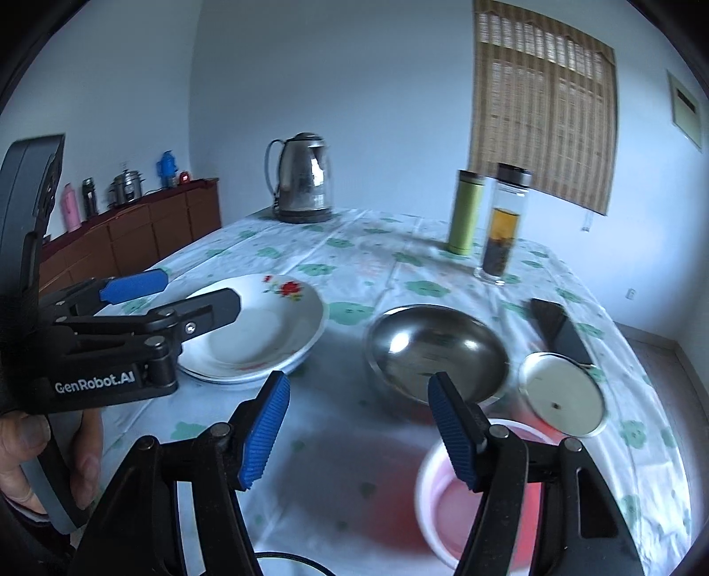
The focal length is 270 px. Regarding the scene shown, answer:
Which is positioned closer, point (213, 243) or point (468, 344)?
point (468, 344)

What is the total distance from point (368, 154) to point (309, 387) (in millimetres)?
1865

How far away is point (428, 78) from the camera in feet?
4.265

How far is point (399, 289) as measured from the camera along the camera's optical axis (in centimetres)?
41.8

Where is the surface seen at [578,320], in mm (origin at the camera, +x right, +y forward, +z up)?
(397, 370, -27)

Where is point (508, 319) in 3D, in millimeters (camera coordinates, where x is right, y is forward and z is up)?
(226, 362, -21)

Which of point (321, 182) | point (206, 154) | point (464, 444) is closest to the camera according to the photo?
point (464, 444)

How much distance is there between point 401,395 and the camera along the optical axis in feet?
0.582

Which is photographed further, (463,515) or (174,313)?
(463,515)

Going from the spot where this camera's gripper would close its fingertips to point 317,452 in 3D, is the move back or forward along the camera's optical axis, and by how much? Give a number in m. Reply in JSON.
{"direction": "forward", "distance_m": 0.063}

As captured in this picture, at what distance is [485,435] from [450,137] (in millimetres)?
1929

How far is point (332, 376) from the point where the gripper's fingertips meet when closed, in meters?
0.142

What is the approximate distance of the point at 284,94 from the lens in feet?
5.225

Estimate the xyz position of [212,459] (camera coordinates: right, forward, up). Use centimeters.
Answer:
(-4.1, 6.0, -4.4)

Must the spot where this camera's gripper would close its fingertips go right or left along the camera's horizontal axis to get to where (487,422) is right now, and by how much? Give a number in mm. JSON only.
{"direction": "right", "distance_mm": 44}

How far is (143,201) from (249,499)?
2.249m

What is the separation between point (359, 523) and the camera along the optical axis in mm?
144

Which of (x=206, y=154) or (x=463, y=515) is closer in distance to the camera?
(x=463, y=515)

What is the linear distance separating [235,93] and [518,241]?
2.455 meters

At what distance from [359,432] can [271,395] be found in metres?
0.138

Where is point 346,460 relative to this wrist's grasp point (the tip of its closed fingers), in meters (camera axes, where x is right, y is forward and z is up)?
(-0.010, 0.059, -0.085)

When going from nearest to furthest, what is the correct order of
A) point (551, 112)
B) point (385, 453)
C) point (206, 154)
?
point (385, 453) < point (551, 112) < point (206, 154)

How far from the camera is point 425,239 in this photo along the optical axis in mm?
638

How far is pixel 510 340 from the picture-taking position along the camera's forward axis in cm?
32.2

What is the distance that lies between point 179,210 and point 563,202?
9.814 feet

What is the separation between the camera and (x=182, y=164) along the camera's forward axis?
205.6 centimetres

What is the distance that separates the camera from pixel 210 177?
2.165 metres
